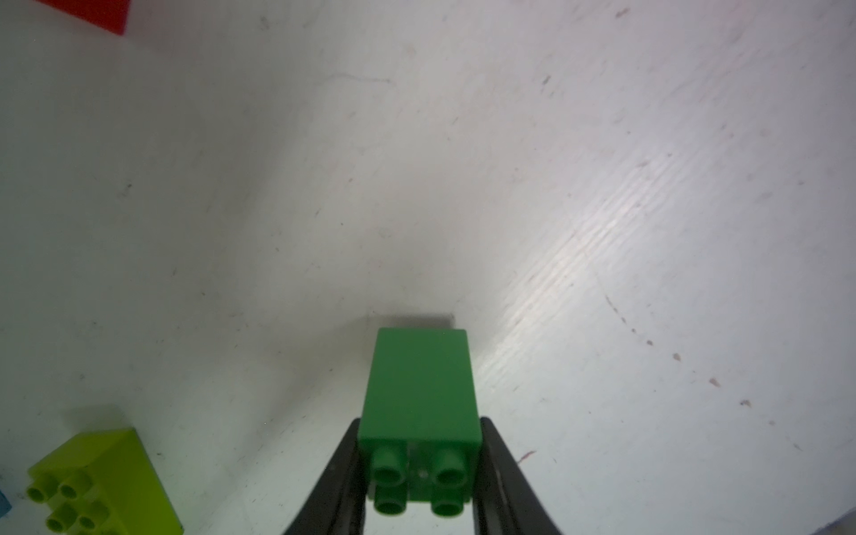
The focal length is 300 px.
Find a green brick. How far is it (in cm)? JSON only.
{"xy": [420, 430], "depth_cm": 7.6}
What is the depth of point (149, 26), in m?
0.095
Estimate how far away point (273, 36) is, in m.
0.093
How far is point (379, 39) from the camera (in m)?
0.091
